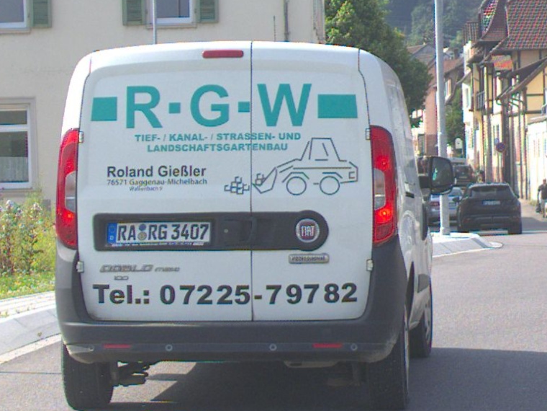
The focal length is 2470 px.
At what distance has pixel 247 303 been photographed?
38.2 feet

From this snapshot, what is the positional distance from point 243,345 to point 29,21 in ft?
169

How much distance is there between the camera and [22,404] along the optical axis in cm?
1300

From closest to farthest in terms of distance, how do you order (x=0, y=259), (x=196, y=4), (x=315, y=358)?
(x=315, y=358) → (x=0, y=259) → (x=196, y=4)

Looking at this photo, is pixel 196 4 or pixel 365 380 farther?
pixel 196 4

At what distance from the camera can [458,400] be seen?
13.1 metres

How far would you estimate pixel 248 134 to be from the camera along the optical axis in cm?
1166

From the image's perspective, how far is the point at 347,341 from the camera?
37.9 ft

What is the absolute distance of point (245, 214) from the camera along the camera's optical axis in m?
11.7

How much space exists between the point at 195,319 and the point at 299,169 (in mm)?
862

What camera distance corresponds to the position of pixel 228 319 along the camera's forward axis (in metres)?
11.7

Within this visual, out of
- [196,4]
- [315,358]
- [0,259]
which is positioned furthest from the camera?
[196,4]

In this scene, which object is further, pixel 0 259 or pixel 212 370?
pixel 0 259

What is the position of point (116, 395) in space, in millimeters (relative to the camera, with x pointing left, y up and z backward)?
(773, -928, -12215)

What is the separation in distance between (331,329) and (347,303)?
0.50 ft

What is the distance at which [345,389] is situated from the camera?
1160 cm

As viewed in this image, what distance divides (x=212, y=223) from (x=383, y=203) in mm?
808

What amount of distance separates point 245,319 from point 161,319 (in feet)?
1.31

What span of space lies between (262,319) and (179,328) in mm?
395

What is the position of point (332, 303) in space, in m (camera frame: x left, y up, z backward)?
(-0.28, -0.46, -11.66)

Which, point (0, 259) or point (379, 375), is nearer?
point (379, 375)

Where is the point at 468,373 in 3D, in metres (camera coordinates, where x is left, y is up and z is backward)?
(-1.14, -0.98, -14.48)

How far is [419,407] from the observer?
12002 mm
